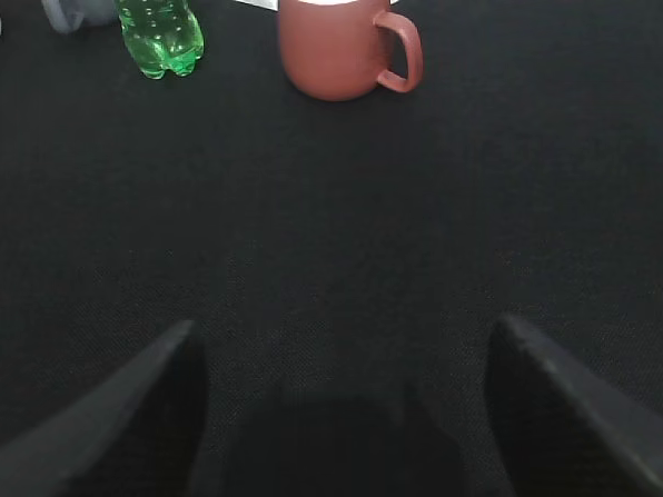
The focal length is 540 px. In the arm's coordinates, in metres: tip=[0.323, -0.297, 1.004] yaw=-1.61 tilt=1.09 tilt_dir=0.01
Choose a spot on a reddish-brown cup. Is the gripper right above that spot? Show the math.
Reddish-brown cup: pixel (335, 45)
Spot straight below the gripper: (372, 483)
Offset right in the picture ≈ -0.008 m
Offset up in the picture ≈ 0.214 m
Picture right, in the arm's axes = (cos(yaw), sin(yaw)) = (cos(-1.61), sin(-1.61)) = (-0.039, -0.999)
Picture up, in the arm's axes = (-sin(yaw), cos(yaw)) = (0.999, -0.039)
Move = offset right × picture right + offset up × picture up = -0.008 × (-0.039, -0.999) + 0.214 × (0.999, -0.039) = (0.214, 0.000) m
Target = tip + move = (0.323, -0.297) + (0.214, 0.000) = (0.537, -0.297) m
Distance to move = √(0.214² + 0.000²) = 0.214 m
Lined up (within 0.02 m)? 0.214 ≥ 0.02, so no
